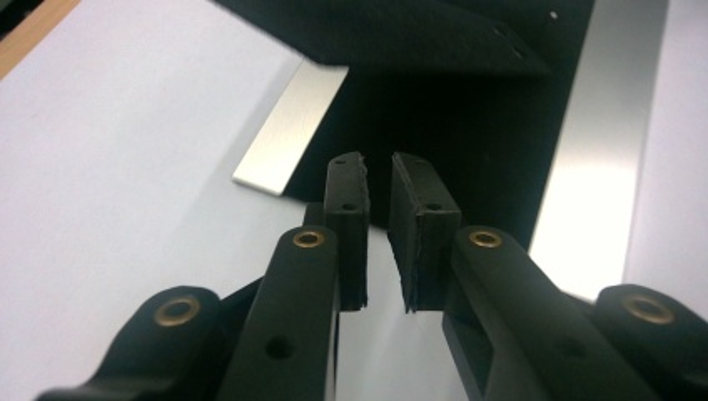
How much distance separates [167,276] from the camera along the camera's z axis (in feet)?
0.52

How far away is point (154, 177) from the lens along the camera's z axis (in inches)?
7.35

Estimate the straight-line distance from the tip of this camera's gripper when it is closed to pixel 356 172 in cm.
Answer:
1.0

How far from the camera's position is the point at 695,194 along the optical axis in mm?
133

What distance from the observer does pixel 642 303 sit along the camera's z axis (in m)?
0.06

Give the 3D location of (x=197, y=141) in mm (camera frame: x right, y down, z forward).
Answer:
(-83, -32, 192)

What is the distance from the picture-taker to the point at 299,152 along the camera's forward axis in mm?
175

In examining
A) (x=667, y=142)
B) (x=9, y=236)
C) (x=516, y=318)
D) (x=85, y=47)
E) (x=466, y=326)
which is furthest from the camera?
(x=85, y=47)

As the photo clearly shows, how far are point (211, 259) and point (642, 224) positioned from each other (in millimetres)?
171

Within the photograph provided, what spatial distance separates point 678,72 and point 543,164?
0.08 m

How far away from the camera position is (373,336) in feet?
0.43

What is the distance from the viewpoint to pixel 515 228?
0.454 ft

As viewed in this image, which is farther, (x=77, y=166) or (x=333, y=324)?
(x=77, y=166)

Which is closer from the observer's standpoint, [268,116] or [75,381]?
[75,381]

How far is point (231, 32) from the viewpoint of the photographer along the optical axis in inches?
9.01

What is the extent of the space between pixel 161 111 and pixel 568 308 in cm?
22.0

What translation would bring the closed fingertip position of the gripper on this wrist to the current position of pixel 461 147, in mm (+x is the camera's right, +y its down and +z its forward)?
(42, -18, 50)

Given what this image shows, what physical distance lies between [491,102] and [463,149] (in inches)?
1.11

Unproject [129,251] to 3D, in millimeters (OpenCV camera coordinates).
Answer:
(-106, 24, 169)

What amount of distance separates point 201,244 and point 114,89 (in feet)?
0.45

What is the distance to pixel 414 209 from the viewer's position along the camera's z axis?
81 mm

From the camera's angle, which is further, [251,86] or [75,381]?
[251,86]

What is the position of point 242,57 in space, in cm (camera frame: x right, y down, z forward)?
(-6.6, -8.5, 21.5)

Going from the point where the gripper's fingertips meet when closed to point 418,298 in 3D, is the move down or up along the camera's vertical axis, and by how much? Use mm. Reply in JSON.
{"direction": "down", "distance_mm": 28}

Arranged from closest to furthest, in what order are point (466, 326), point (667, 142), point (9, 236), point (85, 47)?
point (466, 326), point (667, 142), point (9, 236), point (85, 47)

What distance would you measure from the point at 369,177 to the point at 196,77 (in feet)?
0.43

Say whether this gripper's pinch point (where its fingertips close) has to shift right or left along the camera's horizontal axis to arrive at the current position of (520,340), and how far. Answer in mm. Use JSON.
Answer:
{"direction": "right", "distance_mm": 20}
